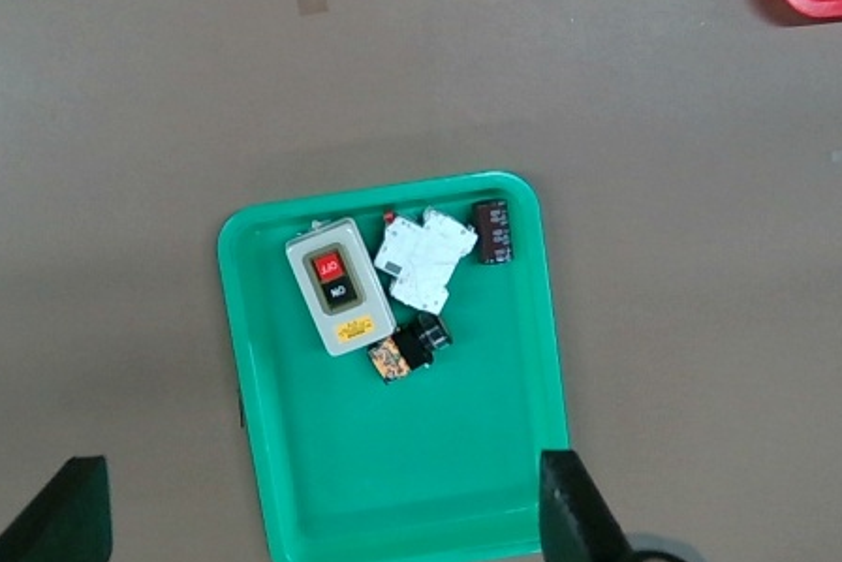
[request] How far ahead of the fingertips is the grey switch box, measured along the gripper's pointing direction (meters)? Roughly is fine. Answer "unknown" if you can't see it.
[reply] 0.40
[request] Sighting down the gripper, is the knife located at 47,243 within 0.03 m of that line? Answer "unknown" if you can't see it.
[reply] unknown
